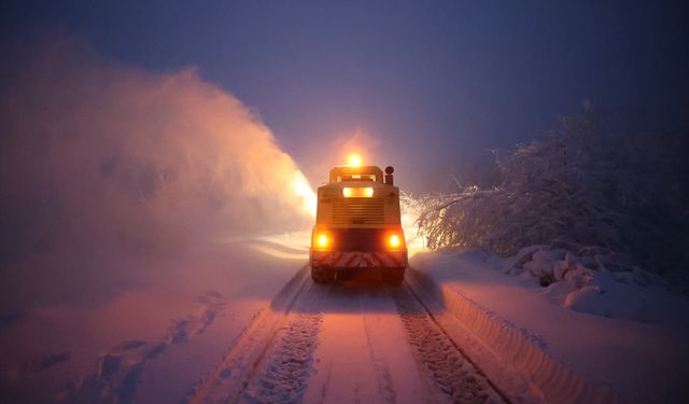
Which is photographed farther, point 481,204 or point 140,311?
point 481,204

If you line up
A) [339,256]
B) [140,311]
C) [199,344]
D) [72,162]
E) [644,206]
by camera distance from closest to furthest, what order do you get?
[199,344]
[140,311]
[339,256]
[644,206]
[72,162]

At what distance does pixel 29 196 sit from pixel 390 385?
1884 centimetres

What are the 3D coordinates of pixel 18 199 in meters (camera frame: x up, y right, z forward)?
(0.10, -14.72, 14.86)

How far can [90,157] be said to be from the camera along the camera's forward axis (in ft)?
58.5

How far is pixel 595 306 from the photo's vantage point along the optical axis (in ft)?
18.8

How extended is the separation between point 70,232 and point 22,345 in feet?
38.0

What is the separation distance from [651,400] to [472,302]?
322 cm

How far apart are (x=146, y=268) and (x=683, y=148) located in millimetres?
29334

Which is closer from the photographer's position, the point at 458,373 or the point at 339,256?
the point at 458,373

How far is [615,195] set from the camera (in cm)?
1120

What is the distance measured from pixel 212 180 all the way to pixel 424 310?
90.2 ft

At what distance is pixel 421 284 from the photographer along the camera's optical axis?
30.5ft

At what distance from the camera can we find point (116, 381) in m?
3.59

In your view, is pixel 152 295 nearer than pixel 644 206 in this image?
Yes

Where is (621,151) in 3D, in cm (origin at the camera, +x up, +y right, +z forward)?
(184, 1006, 1193)

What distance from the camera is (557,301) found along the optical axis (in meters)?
6.36

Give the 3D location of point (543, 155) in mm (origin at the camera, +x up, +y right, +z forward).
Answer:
(1743, 7478, 12375)

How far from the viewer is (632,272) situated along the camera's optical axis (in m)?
8.41

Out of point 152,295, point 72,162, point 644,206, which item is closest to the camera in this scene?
point 152,295

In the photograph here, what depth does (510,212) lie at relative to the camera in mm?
11672

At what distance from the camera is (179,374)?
3783 millimetres

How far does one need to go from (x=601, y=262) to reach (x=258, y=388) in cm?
853
